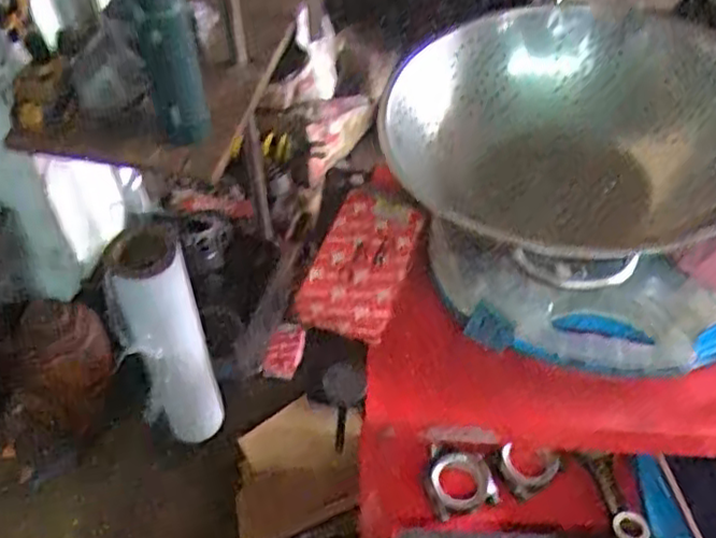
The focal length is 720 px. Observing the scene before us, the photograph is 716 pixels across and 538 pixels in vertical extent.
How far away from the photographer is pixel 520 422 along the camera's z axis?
65.7 centimetres

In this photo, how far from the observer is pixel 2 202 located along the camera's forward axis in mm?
1256

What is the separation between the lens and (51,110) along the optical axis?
106.5 centimetres

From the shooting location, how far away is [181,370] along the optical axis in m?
1.225

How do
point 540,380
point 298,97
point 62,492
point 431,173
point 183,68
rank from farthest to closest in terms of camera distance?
point 298,97
point 62,492
point 183,68
point 431,173
point 540,380

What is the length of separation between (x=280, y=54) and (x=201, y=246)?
0.388 meters

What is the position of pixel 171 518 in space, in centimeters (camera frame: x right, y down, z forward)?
(-36.9, 49.2, 143.1)

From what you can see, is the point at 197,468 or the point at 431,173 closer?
the point at 431,173

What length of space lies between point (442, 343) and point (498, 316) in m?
0.057

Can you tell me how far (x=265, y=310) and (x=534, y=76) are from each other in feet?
2.763

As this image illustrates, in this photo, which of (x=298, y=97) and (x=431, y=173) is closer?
(x=431, y=173)

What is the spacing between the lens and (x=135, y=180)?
1577 mm

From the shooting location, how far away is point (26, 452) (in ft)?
4.457

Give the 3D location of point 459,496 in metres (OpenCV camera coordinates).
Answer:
(0.133, 0.298, 0.950)

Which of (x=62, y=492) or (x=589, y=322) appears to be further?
(x=62, y=492)

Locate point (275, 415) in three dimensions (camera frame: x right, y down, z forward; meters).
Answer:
(-0.163, 0.291, 1.436)

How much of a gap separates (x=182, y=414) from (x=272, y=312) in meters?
0.266

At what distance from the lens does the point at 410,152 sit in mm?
720

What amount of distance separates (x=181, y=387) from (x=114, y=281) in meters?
0.260

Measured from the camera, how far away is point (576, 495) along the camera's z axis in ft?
3.069

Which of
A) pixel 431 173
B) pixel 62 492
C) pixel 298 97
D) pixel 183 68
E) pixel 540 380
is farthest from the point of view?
pixel 298 97

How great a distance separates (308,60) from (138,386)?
0.714 metres

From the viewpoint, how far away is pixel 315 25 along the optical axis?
4.582ft
